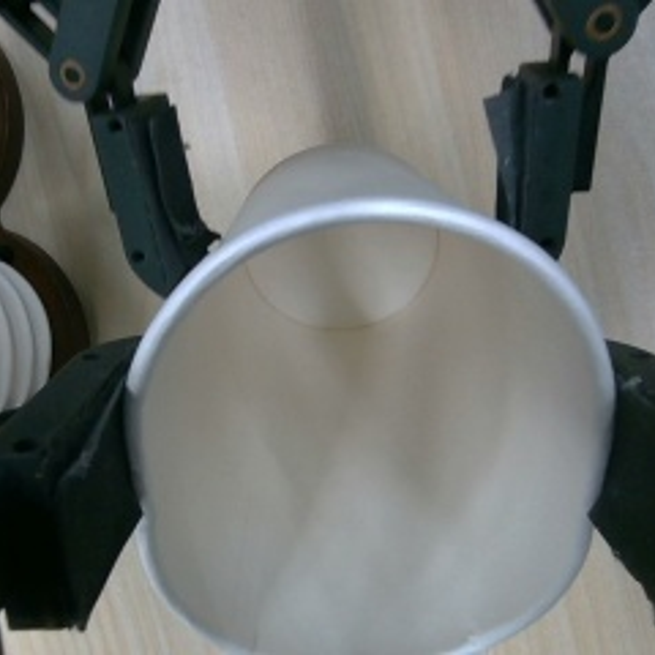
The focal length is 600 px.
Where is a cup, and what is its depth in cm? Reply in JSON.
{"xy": [369, 405], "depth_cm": 16.2}
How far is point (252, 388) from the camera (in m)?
0.153
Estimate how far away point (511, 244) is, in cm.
7.0
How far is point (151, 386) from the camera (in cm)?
8.2
